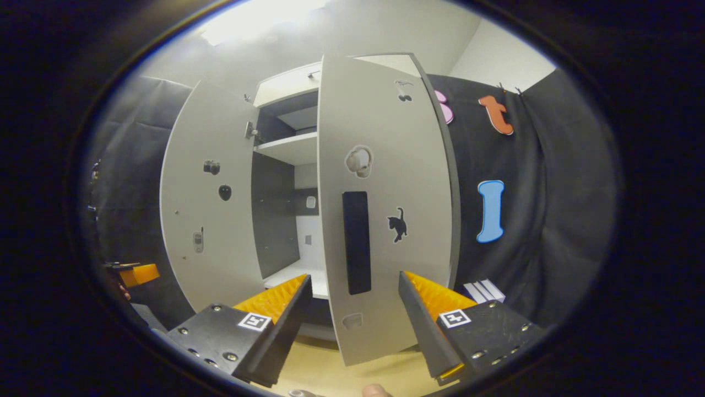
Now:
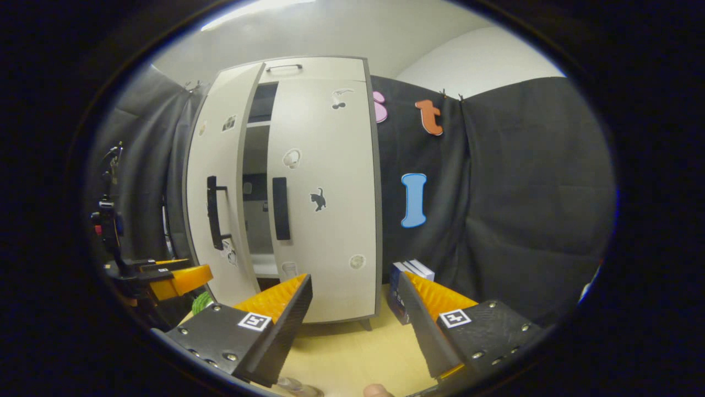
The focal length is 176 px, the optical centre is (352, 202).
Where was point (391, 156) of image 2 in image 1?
[466, 162]
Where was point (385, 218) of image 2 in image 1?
[463, 233]
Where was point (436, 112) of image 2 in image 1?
[502, 109]
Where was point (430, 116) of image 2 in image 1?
[497, 114]
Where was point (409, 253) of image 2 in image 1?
[481, 273]
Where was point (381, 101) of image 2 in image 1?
[443, 101]
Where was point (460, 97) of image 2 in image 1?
[518, 90]
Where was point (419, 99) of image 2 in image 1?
[481, 95]
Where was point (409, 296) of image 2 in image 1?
on the gripper
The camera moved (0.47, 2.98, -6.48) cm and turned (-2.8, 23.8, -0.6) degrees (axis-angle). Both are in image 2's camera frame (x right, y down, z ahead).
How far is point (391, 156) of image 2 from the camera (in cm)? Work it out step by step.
Same point in image 1: (466, 162)
Lens distortion: too large to triangulate
Depth ≈ 84.3 cm
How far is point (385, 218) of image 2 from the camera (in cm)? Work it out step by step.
Same point in image 1: (463, 233)
Lens distortion: too large to triangulate
Depth ≈ 87.9 cm
